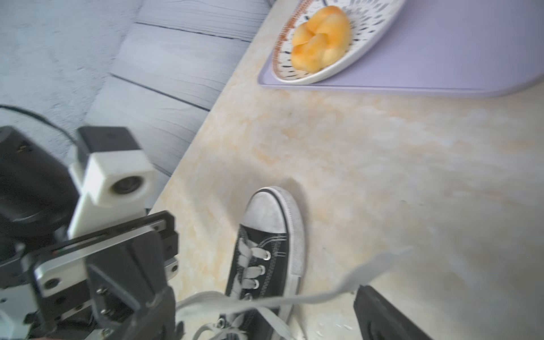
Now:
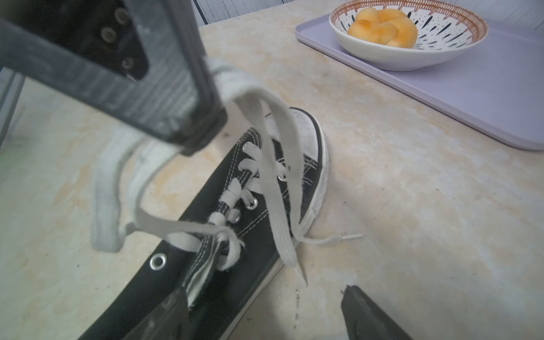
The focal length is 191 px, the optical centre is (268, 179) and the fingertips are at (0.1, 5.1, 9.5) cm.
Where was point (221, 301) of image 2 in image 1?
out of view
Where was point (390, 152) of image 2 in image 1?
[354, 176]
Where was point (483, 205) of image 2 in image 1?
[453, 201]
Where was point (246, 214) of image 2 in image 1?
[255, 292]
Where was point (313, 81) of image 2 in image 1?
[283, 127]
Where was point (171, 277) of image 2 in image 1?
out of view
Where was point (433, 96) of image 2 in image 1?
[382, 88]
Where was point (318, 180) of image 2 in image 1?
[290, 248]
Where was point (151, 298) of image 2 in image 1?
out of view
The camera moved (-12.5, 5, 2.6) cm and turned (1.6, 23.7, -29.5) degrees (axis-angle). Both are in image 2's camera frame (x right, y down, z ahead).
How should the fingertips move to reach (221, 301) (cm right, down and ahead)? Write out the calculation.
Same point in image 1: out of view, so can't triangulate
Depth by eye: about 10.4 cm
Right of the camera: about -2.6 cm
Down from the camera: about 6.2 cm
Offset = (right, down, depth) - fingertips = (-2.6, 6.2, 10.4) - (0.1, 5.1, 9.5) = (-2.7, 1.1, 0.9) cm
Is that point where the fingertips would close? maybe
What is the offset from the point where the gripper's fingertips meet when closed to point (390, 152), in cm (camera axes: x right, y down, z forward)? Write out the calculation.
Same point in image 1: (354, 176)
Lens distortion: small
Without the rotation = (354, 176) rotated by (-1.6, -23.7, 29.5) degrees = (263, 201)
Parallax in x = 263 - 390 = -127 px
Pixels from centre = 263 - 268 = -5 px
Depth = (focal length * move right - pixels from centre * move ahead) / parallax = (191 * (-12.5) - (-5) * 2.6) / (-127) = (-2387.5 - (-13)) / (-127) = -2374.5 / (-127) = 18.7 cm
Right of the camera: about 11.9 cm
Down from the camera: about -2.5 cm
Offset = (right, down, depth) - fingertips = (11.9, -2.5, 18.7) - (0.1, 5.1, 9.5) = (11.8, -7.6, 9.2) cm
Is that point where the fingertips would close? no
